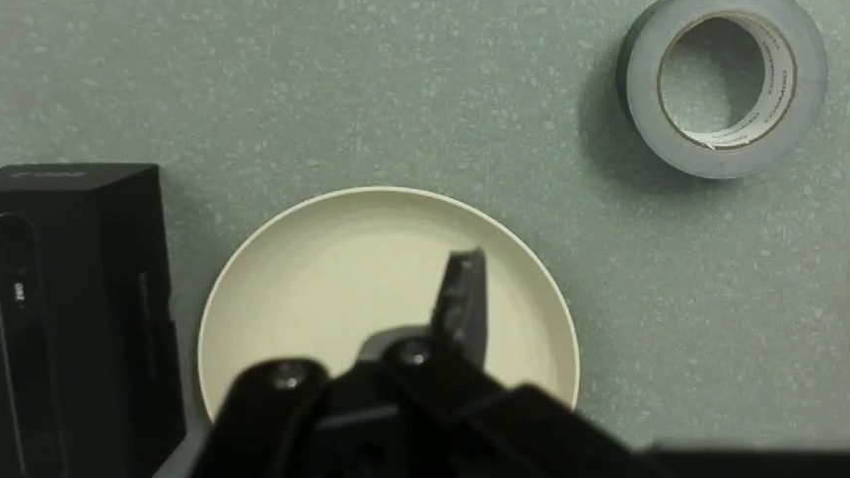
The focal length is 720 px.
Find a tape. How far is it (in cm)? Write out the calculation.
Pixel: (716, 155)
Edge pixels: (633, 122), (817, 30)
Size in the image = √((817 - 633)² + (122 - 30)²) = 206 px
True size ≈ 11.7 cm
Depth = focal length · true size / size in the image = 720 · 11.7 / 206 = 40.9 cm
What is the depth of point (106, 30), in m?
0.470
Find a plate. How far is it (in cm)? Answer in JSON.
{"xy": [330, 278], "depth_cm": 49.9}
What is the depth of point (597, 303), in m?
0.515
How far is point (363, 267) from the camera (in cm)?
49.8
